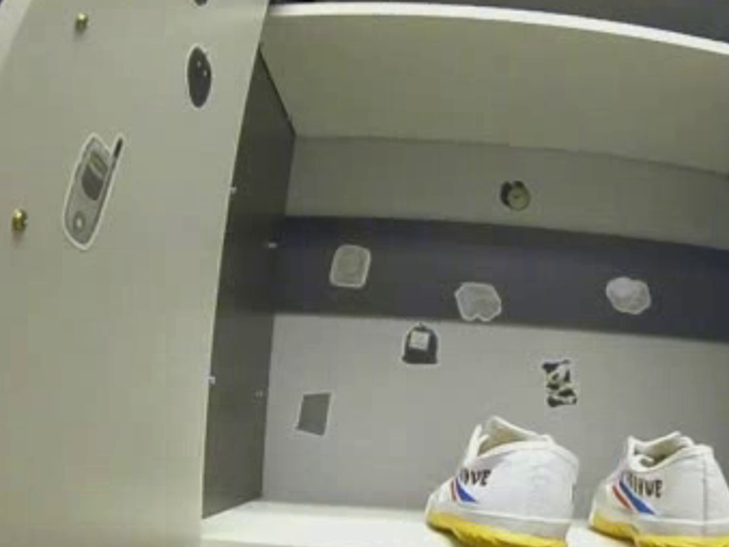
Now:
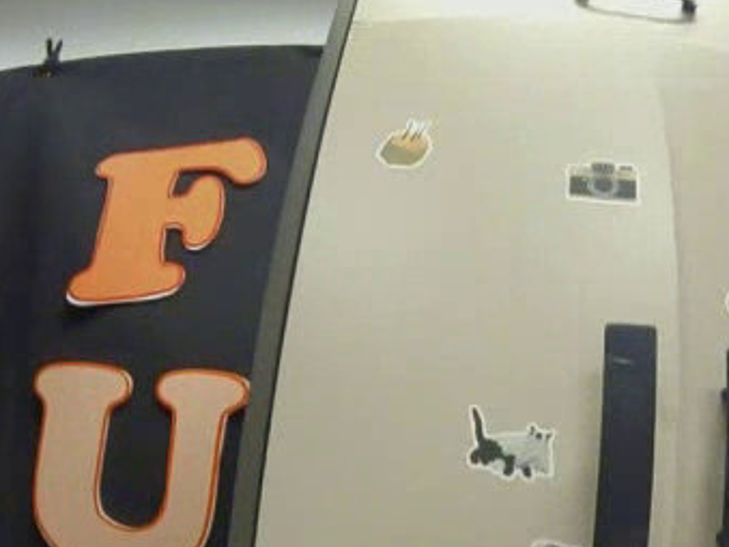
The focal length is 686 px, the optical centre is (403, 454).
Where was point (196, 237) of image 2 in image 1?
hidden
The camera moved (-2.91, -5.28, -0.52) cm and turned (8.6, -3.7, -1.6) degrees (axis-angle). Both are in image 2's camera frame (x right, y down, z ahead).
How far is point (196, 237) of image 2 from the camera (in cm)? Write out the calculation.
Same point in image 1: hidden, so can't triangulate
Depth by eye ≈ 91.8 cm
